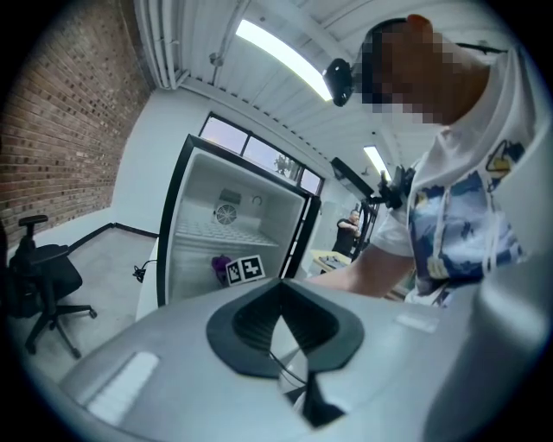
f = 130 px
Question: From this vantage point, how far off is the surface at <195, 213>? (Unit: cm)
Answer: Close to 39.5 cm.

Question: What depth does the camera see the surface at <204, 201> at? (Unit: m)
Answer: Around 0.404 m.

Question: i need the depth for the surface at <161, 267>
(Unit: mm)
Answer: Roughly 219 mm from the viewpoint.

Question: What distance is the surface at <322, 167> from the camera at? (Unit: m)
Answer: The camera is 3.048 m from the surface at <322, 167>.

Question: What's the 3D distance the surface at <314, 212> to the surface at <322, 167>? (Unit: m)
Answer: Around 3.100 m, point to point.

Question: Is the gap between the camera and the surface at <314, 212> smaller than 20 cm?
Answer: no

